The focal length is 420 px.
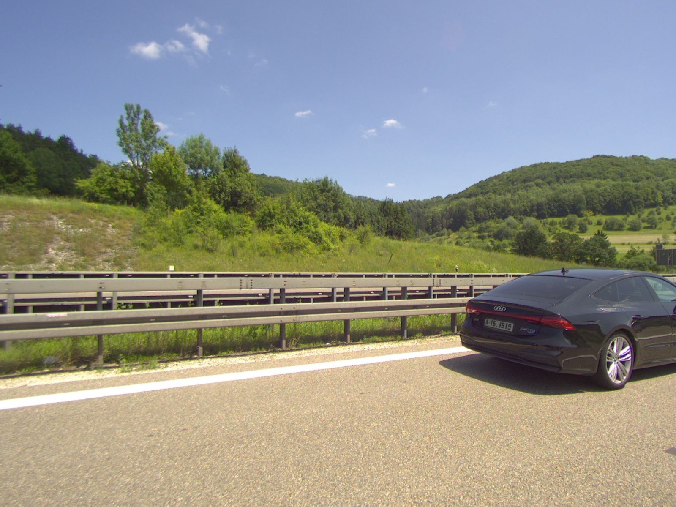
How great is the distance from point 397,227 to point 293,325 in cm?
6923

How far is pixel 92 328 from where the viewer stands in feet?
18.3

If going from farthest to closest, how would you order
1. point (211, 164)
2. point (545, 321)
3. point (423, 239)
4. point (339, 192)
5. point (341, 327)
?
point (339, 192) → point (211, 164) → point (423, 239) → point (341, 327) → point (545, 321)

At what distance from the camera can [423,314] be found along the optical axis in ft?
31.2

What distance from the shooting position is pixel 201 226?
30.5 meters

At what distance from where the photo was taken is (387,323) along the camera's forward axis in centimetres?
875

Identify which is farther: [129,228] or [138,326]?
[129,228]

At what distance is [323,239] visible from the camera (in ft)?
117

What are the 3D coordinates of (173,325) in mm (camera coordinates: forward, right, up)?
(6089, -2345, -993)

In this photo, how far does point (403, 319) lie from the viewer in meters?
8.47

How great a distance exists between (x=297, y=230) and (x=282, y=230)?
1998mm

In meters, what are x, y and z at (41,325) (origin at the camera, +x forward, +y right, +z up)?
(5.40, -3.71, -0.87)

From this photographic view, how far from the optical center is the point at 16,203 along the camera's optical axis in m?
30.4

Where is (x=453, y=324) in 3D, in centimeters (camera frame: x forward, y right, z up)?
(517, 146, -86)

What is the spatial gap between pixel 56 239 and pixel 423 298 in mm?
27556

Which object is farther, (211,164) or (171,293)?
(211,164)

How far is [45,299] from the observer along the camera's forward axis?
699cm

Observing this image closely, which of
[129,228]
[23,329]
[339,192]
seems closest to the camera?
[23,329]

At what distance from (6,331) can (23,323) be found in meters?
0.19

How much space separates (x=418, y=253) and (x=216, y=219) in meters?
18.1

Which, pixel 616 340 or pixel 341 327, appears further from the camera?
pixel 341 327

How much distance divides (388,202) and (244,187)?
33.8m

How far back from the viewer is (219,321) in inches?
251
